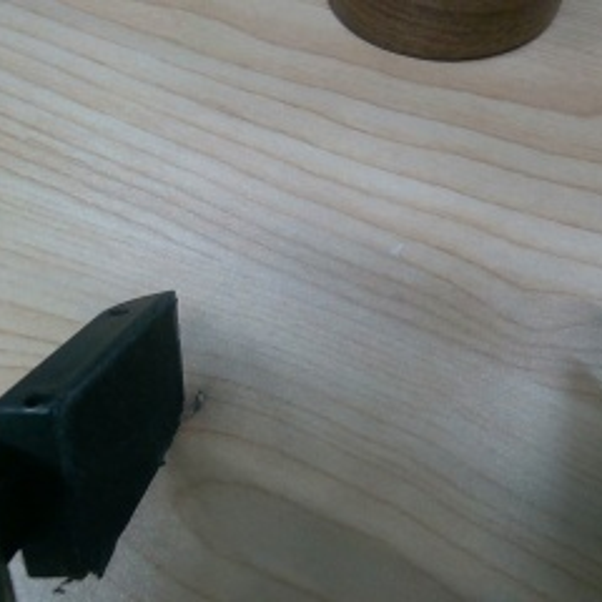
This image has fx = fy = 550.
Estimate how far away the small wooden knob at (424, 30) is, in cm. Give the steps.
True size ~ 4.9 cm
Edges: (354, 30), (540, 30)
Apparent size = 540 - 354 = 186 px
Depth = focal length * true size / apparent size = 550 * 4.9 / 186 = 14.5 cm
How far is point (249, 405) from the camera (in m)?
0.101
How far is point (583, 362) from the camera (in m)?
0.104
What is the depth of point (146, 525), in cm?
9.1
